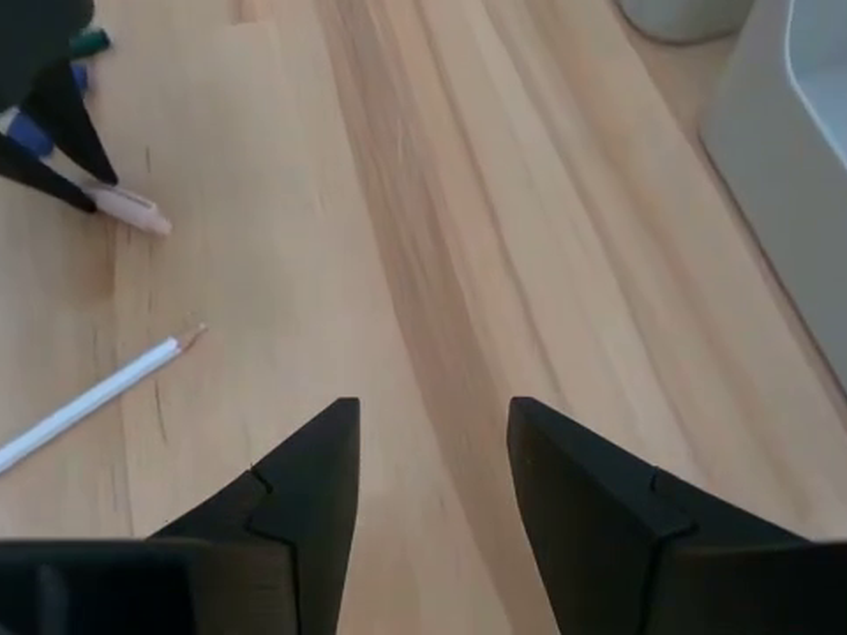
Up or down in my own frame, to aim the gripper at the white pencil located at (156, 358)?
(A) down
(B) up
A
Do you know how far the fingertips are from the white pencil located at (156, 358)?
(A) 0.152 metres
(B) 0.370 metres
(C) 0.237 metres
A
